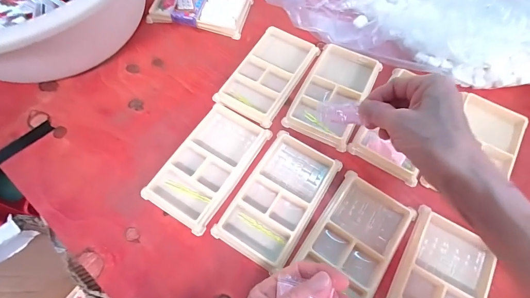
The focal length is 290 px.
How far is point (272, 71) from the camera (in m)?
0.369
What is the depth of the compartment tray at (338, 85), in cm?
36.3
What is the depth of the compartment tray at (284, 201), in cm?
30.7
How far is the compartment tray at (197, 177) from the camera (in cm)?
32.4
